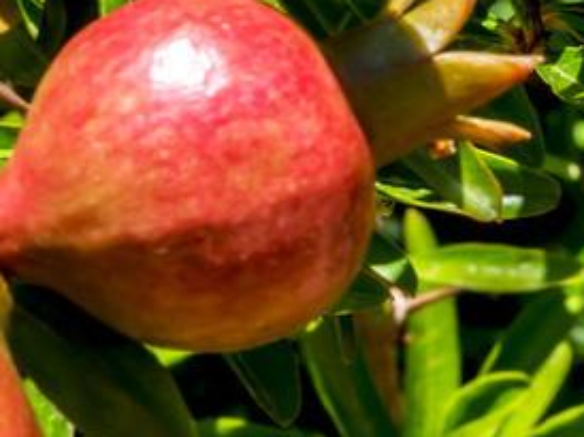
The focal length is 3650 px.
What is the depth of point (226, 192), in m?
0.494
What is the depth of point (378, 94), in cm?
52.4
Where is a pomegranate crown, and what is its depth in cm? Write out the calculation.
Pixel: (425, 69)
Endpoints: (384, 5), (478, 146)
Apparent size = sqrt((478 - 384)^2 + (146 - 5)^2) = 169 px
Actual size: about 2.4 cm
Depth = focal length * actual size / apparent size = 3650 * 2.4 / 169 = 51.8 cm
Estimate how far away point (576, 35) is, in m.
0.662
